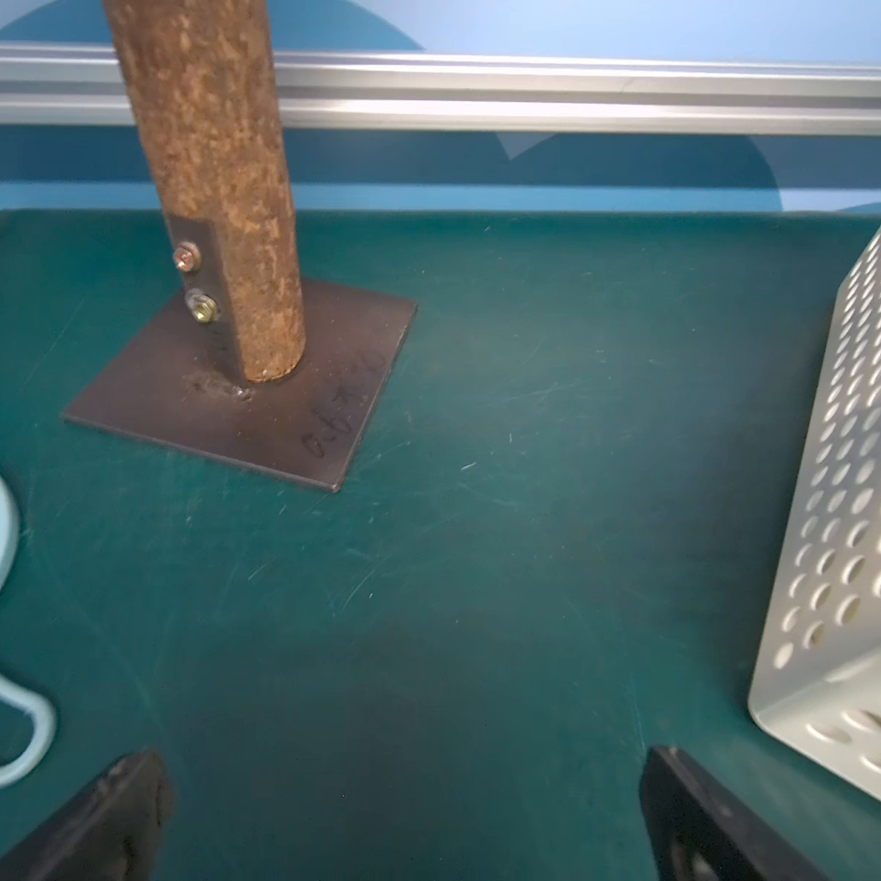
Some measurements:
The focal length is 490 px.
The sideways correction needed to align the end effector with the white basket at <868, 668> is 11.6 centimeters to the right.
